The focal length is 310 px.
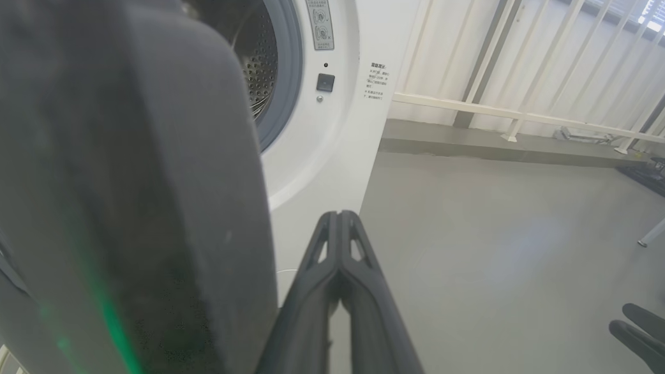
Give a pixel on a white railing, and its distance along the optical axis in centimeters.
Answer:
(513, 113), 143.4 centimeters

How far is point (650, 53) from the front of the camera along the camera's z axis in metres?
1.356

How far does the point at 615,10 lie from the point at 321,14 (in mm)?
1588

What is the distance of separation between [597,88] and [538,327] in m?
1.360

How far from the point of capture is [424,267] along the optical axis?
79.7 cm

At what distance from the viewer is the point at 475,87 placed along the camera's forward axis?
137.8 cm

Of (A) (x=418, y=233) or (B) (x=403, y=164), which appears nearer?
(A) (x=418, y=233)

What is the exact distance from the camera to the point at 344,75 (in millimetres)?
391

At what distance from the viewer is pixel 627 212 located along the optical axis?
4.196 feet

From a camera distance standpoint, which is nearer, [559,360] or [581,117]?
[559,360]

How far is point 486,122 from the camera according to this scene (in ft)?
5.339

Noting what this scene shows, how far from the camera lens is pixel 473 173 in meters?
1.328

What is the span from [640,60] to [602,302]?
1.337 meters

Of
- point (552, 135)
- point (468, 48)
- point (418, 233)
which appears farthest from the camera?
point (552, 135)

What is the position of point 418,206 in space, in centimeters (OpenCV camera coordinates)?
(28.2, 6.5, 103.0)

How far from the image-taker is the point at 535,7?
115.8 centimetres

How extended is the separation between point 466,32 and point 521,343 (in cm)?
117.0

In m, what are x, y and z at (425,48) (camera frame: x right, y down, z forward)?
(0.395, -0.586, 1.280)
